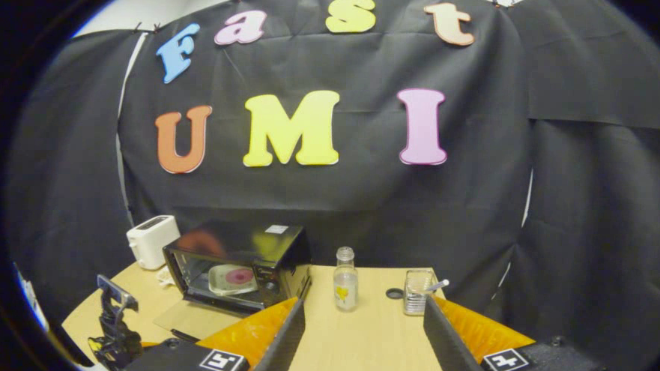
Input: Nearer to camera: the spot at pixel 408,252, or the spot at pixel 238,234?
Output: The spot at pixel 238,234.
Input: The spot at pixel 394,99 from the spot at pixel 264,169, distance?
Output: 20.4 inches.
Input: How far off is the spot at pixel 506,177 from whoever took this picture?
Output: 26.4 inches.
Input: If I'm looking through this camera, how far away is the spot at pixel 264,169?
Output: 32.5 inches.
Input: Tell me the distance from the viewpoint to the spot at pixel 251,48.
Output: 30.8 inches.
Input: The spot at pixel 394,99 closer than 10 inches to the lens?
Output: No.
